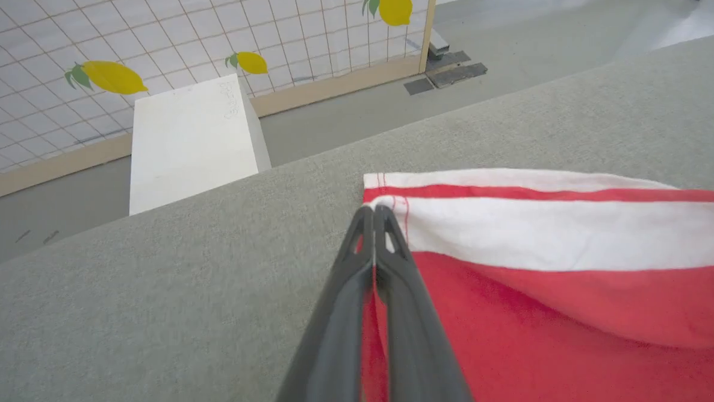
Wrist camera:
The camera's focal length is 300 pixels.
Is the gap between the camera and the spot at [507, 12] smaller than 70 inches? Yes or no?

Yes

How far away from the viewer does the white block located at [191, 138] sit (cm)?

Roughly 55.6 centimeters.

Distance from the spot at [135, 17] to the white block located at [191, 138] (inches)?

Approximately 8.6 inches.

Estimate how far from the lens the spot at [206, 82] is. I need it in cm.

Estimated at 62.6 centimeters.

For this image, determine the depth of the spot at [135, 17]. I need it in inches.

Estimated at 19.1 inches.

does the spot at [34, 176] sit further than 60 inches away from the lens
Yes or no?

No

